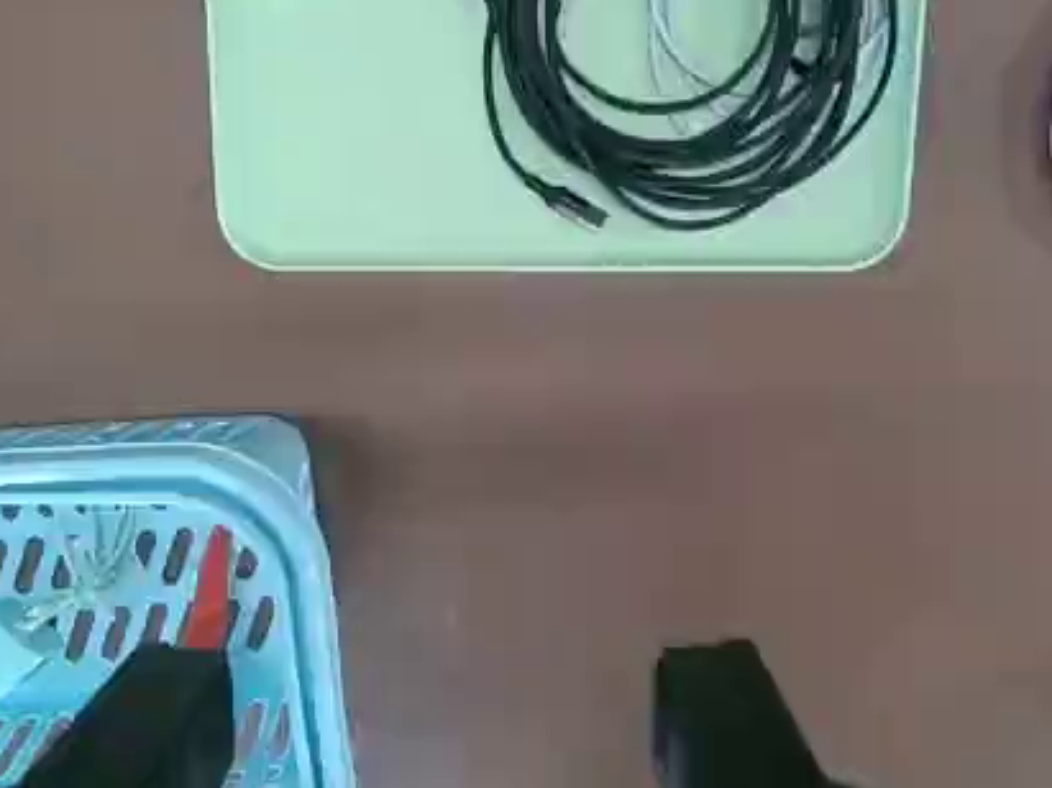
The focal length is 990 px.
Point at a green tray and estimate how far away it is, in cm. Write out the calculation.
Pixel: (341, 83)
Edges: (206, 3), (927, 11)
Apparent span = √((927 − 206)² + (11 − 3)²) = 721 px
Real span ≈ 38.3 cm
Distance from the camera = focal length × real span ÷ apparent span = 990 × 38.3 ÷ 721 = 52.6 cm
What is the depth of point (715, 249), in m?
0.554
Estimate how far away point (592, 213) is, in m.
0.545
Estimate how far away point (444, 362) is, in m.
0.563
